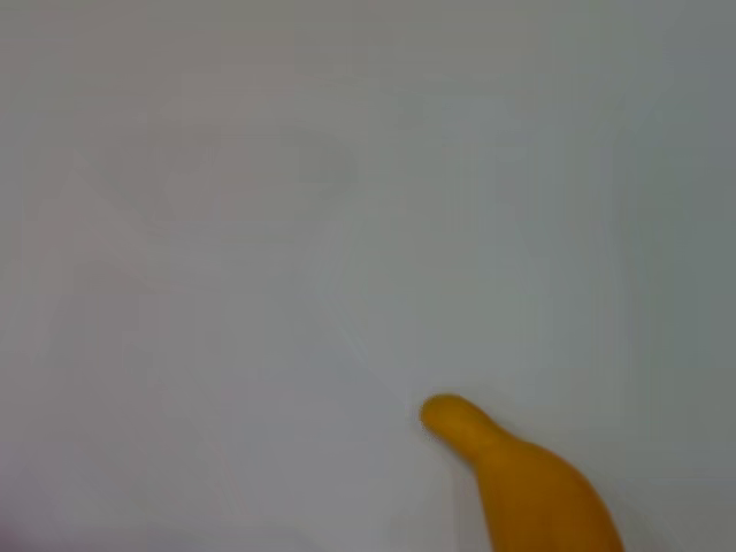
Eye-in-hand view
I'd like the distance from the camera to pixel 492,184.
305 mm
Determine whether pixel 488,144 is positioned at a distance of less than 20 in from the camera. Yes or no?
yes
